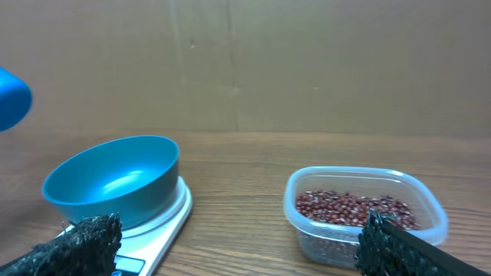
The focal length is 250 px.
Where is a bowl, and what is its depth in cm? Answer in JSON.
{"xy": [116, 179], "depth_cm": 39.7}
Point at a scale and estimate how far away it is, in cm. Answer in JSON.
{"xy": [147, 240], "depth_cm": 31.2}
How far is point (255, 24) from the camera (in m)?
0.55
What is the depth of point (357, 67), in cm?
53.6
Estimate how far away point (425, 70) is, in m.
0.51
